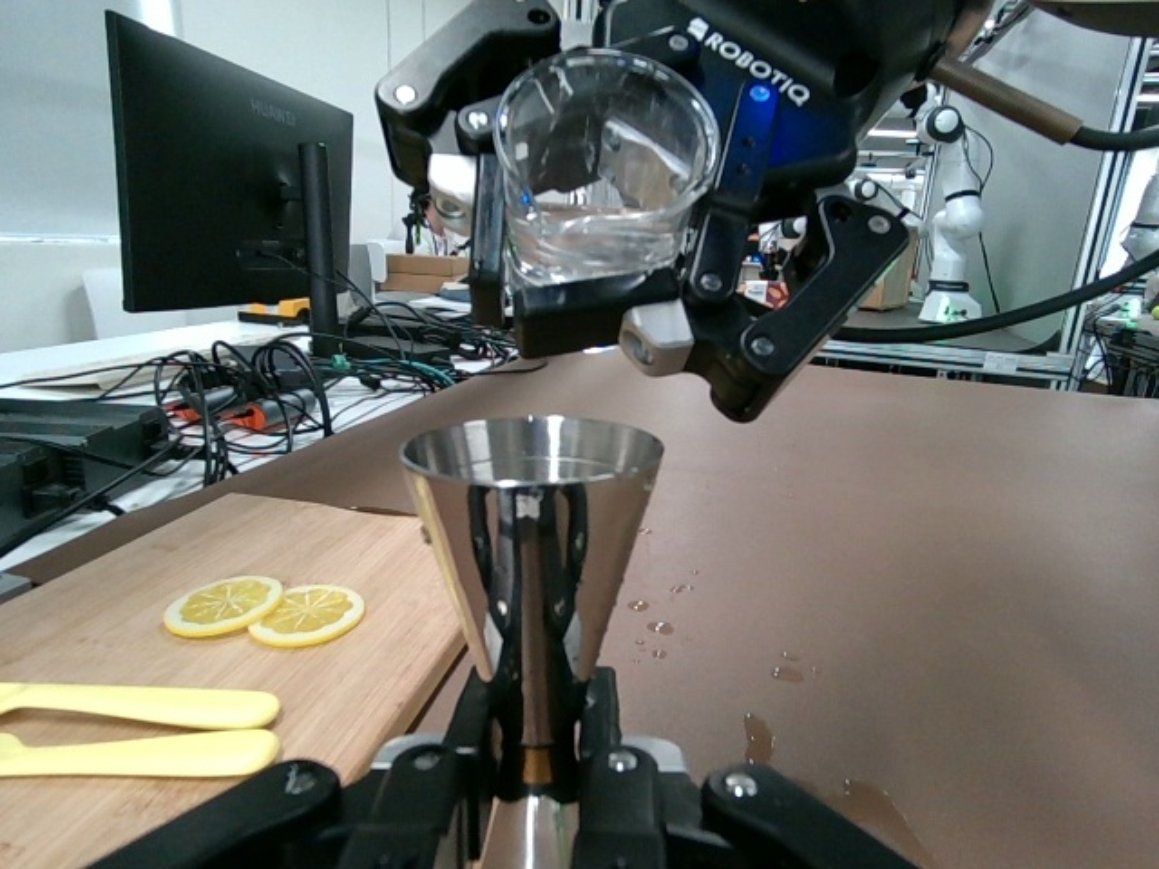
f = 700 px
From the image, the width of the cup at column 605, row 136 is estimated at six centimetres.
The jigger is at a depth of ten centimetres.
